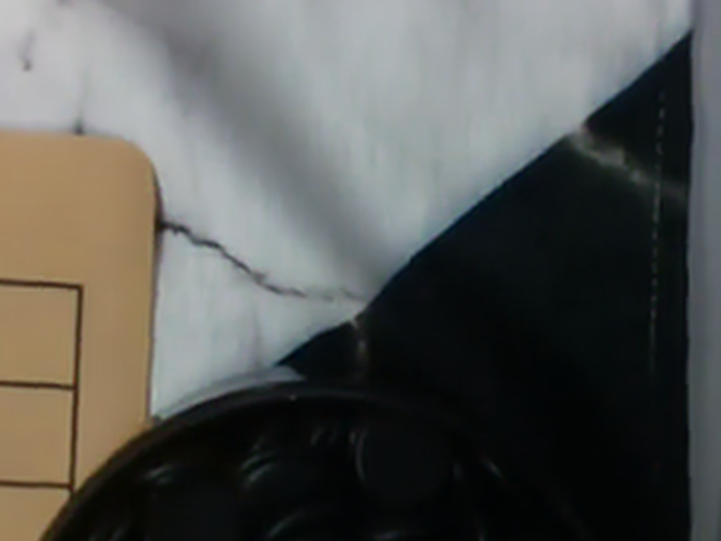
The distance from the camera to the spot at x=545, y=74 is 0.30m.
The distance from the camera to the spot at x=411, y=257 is 0.31m.
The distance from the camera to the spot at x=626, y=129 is 0.31m.
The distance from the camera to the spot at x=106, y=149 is 0.30m.
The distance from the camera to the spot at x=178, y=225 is 0.30m.
